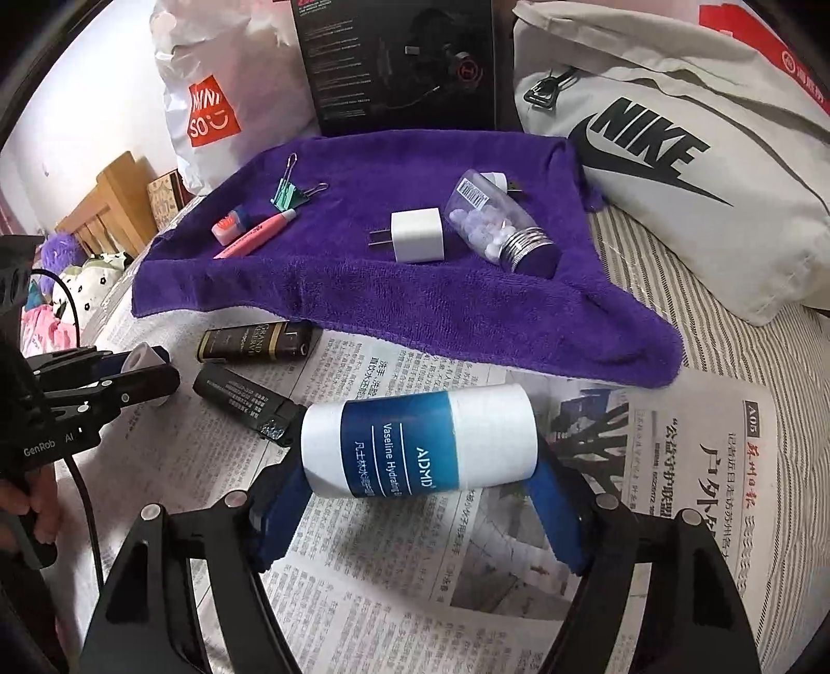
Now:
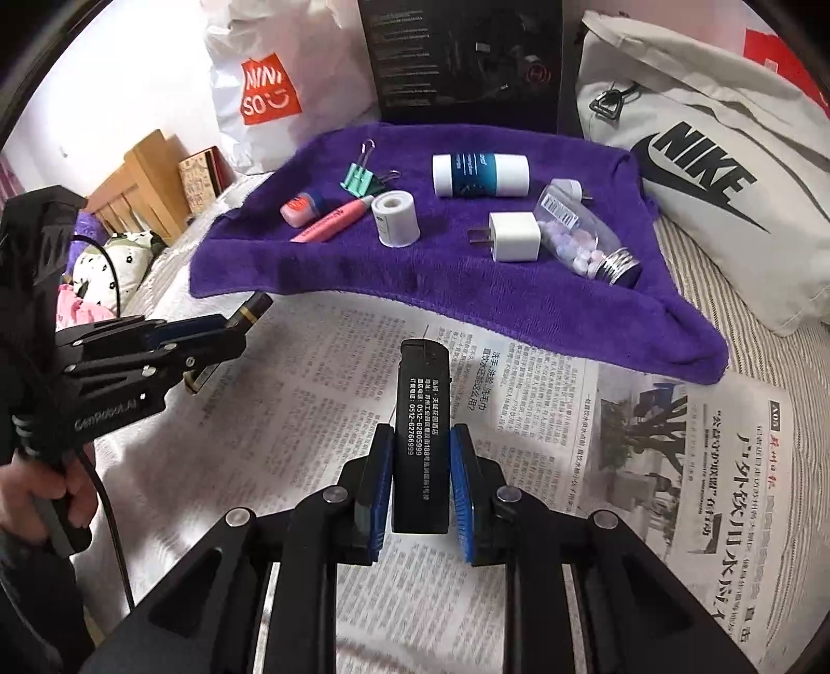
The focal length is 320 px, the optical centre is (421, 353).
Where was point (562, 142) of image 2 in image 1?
[494, 138]
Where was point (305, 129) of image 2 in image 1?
[245, 148]
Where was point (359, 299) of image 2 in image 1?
[262, 312]
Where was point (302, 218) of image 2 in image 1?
[228, 236]
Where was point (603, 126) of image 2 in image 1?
[541, 117]
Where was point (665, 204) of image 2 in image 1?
[610, 191]
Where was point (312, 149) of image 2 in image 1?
[250, 167]
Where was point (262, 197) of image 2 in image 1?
[197, 217]
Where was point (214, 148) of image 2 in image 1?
[177, 170]
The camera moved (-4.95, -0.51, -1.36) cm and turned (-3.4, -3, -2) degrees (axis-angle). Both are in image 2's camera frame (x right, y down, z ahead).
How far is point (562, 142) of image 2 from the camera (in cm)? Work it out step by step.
In image 1: (494, 138)
Lens distortion: too large to triangulate
Estimated depth ≈ 23.2 cm
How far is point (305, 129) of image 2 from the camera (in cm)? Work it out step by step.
In image 1: (245, 148)
Lens distortion: too large to triangulate
Estimated depth ≈ 28.5 cm
